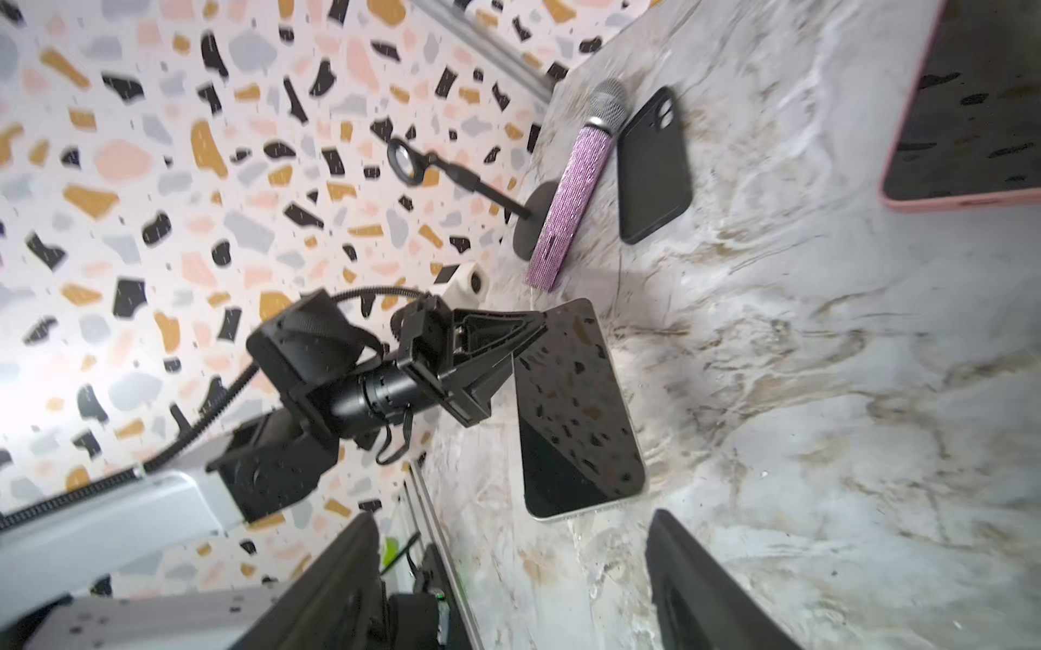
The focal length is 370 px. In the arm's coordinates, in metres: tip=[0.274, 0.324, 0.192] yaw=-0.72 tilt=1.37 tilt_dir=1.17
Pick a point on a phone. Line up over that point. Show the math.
Phone: at (575, 405)
Spot straight below the gripper: (826, 588)
Gap right in the image ~ -0.061 m
Gap up in the image ~ 0.091 m
Image right, in the arm's axes = (cos(yaw), sin(yaw)) = (cos(-0.72), sin(-0.72)) = (0.752, -0.659)
Image up, in the arm's axes = (-sin(yaw), cos(yaw)) = (0.659, 0.752)
Move = gap right * image right + gap up * image up = -0.061 * (0.752, -0.659) + 0.091 * (0.659, 0.752) = (0.014, 0.109) m
Target = tip + move = (0.274, 0.324) + (0.014, 0.109) = (0.288, 0.433) m
Length of the move = sqrt(0.014**2 + 0.109**2) = 0.110 m
Lined up to begin with (within 0.02 m)? 0.110 >= 0.02, so no
